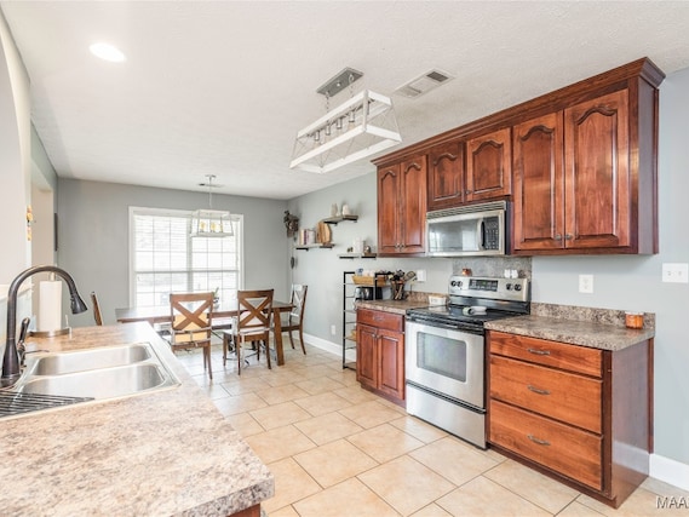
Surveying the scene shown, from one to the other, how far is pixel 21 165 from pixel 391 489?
2.71 meters

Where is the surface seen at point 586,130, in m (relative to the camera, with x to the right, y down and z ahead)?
(1.47, -0.78, 2.31)

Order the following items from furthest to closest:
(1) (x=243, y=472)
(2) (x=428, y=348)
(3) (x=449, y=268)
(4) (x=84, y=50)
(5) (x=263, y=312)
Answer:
(5) (x=263, y=312), (3) (x=449, y=268), (2) (x=428, y=348), (4) (x=84, y=50), (1) (x=243, y=472)

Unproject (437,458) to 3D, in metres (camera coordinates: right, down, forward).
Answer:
(0.62, 1.33, 2.53)

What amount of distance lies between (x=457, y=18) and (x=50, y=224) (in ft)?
15.3

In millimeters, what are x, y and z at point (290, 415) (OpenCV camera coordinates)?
(-455, 1318, 3198)

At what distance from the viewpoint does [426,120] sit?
297 centimetres

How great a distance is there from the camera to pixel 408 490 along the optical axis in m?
2.17

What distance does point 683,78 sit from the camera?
7.19 ft

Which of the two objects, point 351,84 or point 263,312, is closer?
point 351,84

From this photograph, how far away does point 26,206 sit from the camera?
211 cm

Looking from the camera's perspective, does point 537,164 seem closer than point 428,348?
Yes

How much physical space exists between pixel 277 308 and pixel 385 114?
2.82 metres

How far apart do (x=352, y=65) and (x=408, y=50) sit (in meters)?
0.32

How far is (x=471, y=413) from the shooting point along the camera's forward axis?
2683 mm

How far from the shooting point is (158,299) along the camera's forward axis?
5.60 metres

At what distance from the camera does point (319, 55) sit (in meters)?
2.00

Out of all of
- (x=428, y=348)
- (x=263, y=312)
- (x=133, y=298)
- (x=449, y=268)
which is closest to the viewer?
(x=428, y=348)

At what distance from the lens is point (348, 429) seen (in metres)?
2.95

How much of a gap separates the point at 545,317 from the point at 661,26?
71.4 inches

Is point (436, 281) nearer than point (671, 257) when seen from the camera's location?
No

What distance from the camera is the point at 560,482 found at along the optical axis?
7.28 feet

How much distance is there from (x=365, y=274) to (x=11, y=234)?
3.20 meters
